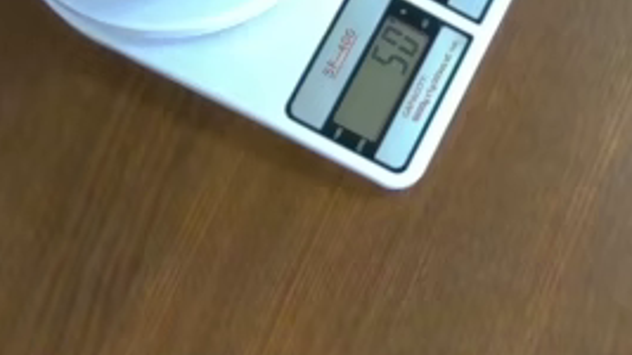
I need to know: is point 162,278 over 52 cm from the camera? Answer yes or no. -> no
Q: distance between point 162,278 and point 43,183 in cm? -> approximately 6.7 cm
Tell me how far it is between point 289,95 and point 467,72. Report lengths in cm. -> approximately 7.5 cm
Find the depth of point 467,72. Report lengths in cm. -> approximately 32.2 cm
Give me the range from the camera to point 330,15. Report lengths in cm. -> approximately 32.5 cm
Compute the depth of point 289,95 in camera coordinates. Report lengths in cm. -> approximately 32.3 cm
Could you estimate how far point 34,121 is from the camera in cm? -> approximately 36.0 cm
